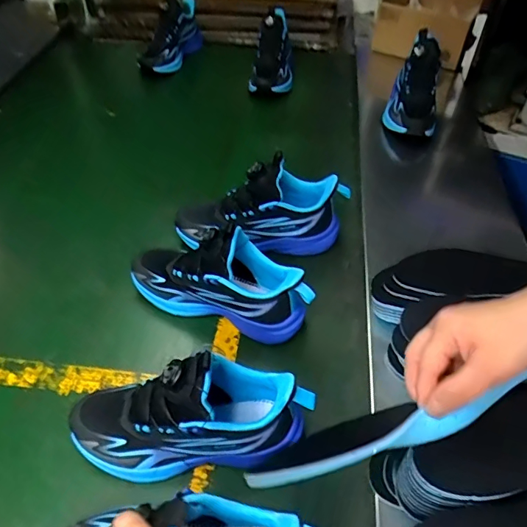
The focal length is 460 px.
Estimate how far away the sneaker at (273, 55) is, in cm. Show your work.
Edge pixels: (275, 6), (270, 94)
True span across the line of sight ≈ 20.7 cm
Span in pixels = √((275 - 270)² + (94 - 6)²) = 88 px
Depth = focal length · true span / span in pixels = 460 · 20.7 / 88 = 108.2 cm
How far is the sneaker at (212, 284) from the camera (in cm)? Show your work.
Edge pixels: (132, 264), (304, 317)
True span across the line of sight ≈ 23.1 cm
Span in pixels = √((304 - 132)² + (317 - 264)²) = 180 px
Depth = focal length · true span / span in pixels = 460 · 23.1 / 180 = 59.0 cm
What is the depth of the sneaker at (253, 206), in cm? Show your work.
Edge pixels: (177, 214), (339, 224)
True span across the line of sight ≈ 24.0 cm
Span in pixels = √((339 - 177)² + (224 - 214)²) = 162 px
Depth = focal length · true span / span in pixels = 460 · 24.0 / 162 = 68.1 cm
